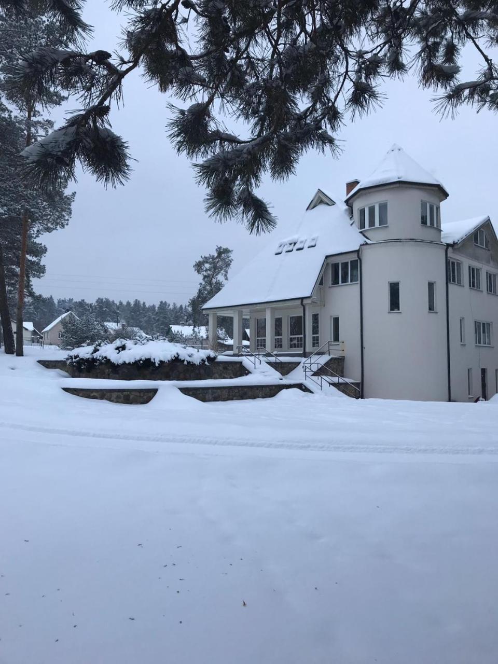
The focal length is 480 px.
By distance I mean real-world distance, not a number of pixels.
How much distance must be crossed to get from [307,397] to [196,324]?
2833 cm

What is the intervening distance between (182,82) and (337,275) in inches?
719

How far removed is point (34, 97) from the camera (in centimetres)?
383

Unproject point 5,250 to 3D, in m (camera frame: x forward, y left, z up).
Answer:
(24.11, 12.18, 4.09)

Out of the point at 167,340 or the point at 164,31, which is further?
the point at 167,340

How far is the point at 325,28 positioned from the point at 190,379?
1255 centimetres

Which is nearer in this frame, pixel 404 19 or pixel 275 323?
pixel 404 19

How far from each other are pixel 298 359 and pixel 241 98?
1637 centimetres

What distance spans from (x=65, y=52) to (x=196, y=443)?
565 cm

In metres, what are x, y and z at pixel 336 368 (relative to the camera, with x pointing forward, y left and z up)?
(20.97, -3.83, -1.59)

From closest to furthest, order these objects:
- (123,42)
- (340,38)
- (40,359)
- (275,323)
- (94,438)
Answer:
(123,42)
(340,38)
(94,438)
(40,359)
(275,323)

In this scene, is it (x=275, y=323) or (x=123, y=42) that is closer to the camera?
(x=123, y=42)

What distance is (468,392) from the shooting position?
71.7 ft

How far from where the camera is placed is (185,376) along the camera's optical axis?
52.5 feet

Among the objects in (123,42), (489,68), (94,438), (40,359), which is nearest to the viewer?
(123,42)

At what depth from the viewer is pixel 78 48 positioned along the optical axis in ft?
14.1

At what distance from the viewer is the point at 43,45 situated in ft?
12.4

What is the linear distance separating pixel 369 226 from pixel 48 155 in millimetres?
19648

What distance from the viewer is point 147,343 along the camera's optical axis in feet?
52.9

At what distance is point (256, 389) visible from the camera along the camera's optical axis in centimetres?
1595

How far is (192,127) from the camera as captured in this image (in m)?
4.75

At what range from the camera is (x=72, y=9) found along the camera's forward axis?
4152 millimetres

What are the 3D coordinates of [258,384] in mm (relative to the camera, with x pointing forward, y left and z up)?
(16016, -302, -1735)
